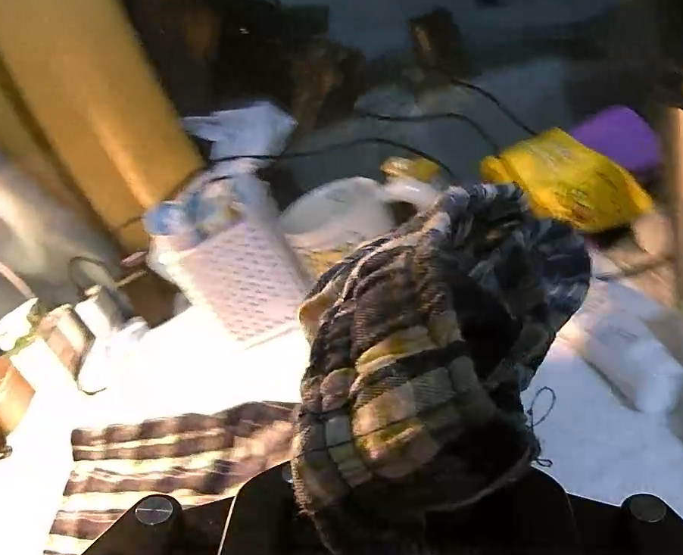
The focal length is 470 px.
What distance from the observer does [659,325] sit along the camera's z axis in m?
0.249

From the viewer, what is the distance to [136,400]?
17.29 inches

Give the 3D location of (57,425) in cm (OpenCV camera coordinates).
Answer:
(-34.1, 17.4, 45.6)

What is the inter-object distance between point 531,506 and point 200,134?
0.460 m

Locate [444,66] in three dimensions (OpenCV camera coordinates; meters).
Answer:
(0.110, -0.234, 0.468)

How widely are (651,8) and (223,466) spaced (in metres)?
0.717

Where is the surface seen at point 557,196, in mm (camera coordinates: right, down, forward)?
(159, -60, 314)

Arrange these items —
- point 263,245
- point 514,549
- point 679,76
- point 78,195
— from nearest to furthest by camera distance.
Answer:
1. point 514,549
2. point 679,76
3. point 263,245
4. point 78,195

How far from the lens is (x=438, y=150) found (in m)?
0.504

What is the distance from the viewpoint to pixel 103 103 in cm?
36.5

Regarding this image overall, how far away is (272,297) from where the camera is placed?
41.4cm

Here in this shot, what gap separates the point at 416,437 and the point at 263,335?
38.0 centimetres

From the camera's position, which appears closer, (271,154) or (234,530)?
(234,530)

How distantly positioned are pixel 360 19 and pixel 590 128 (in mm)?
271

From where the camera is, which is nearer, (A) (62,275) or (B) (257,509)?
(B) (257,509)

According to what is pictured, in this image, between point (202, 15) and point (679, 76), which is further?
point (202, 15)

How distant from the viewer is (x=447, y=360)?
0.067m

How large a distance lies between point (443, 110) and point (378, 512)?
1.600 ft

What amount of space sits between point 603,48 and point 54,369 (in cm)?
80.6

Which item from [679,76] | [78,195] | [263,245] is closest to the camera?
[679,76]

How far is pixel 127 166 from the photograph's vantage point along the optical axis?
41.4 cm

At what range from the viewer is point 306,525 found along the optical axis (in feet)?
0.245

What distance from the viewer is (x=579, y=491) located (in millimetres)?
199
